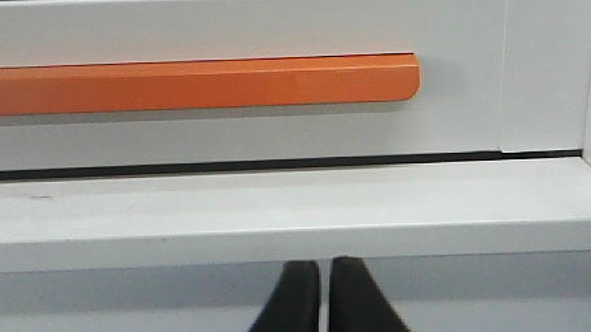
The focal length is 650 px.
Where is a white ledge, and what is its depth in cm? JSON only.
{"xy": [533, 205], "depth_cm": 40.2}
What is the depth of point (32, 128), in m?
0.41
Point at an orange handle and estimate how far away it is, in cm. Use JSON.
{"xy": [339, 79], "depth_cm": 39.1}
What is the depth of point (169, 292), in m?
0.39
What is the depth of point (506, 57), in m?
0.41
